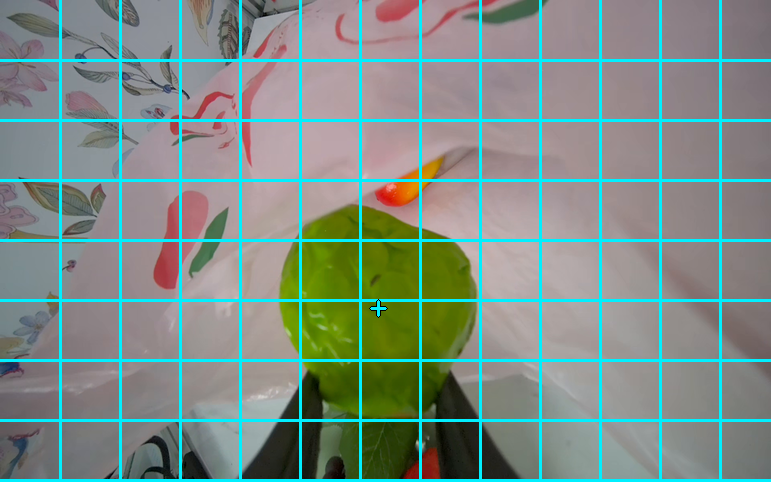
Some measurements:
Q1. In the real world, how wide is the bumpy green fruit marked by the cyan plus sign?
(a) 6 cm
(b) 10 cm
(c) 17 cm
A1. (a) 6 cm

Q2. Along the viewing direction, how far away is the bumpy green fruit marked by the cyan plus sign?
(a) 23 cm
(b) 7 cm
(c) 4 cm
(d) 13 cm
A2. (b) 7 cm

